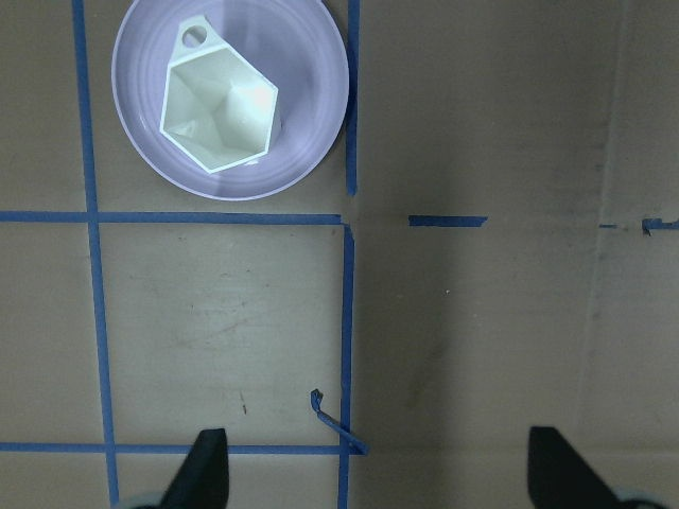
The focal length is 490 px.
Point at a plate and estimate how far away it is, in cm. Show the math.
Position in the image: (309, 127)
Opposite edges: (115, 100), (347, 100)
Apparent size = 347 - 115 = 232 px
Real size: about 19.8 cm
Distance from the camera = focal length * real size / apparent size = 490 * 19.8 / 232 = 41.8 cm
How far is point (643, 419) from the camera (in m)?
0.51
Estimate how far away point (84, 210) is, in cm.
45.7
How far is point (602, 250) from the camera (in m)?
0.47
